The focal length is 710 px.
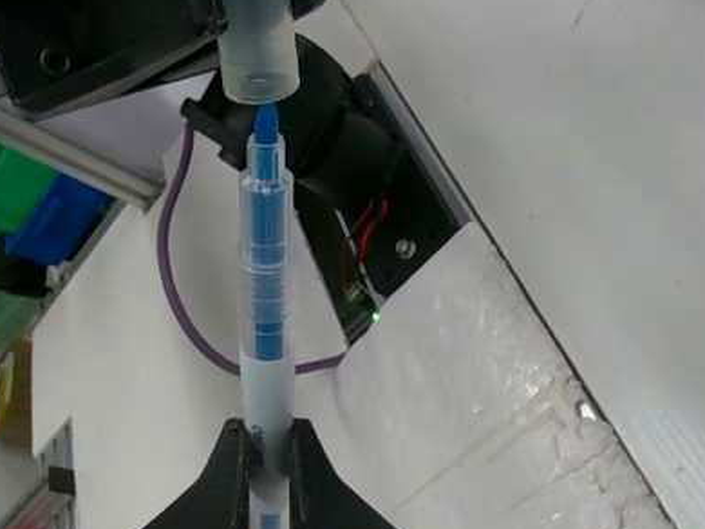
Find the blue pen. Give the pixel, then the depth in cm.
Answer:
(266,342), 11.9 cm

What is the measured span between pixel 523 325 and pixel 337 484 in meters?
0.314

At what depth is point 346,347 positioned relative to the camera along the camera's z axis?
50.1cm

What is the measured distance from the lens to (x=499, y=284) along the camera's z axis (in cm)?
42.3

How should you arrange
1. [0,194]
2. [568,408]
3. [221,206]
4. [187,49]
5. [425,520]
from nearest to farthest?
[187,49]
[568,408]
[425,520]
[221,206]
[0,194]

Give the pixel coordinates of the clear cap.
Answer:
(248, 0)

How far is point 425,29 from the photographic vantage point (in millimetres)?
569

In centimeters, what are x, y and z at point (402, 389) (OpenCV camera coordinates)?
(3.1, 7.8, 44.5)

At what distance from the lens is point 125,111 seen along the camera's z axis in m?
0.755

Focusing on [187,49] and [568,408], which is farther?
[568,408]

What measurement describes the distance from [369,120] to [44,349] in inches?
23.95

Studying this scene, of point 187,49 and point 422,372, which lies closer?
point 187,49

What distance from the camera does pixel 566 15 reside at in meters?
0.473

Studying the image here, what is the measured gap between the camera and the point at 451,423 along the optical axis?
409 millimetres

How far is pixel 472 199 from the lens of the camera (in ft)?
1.541

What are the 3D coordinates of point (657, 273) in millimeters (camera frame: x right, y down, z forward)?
(148, 5, 364)

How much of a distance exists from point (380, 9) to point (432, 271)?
0.275 meters

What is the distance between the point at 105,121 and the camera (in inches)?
29.69

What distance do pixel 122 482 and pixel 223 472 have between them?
1.965ft
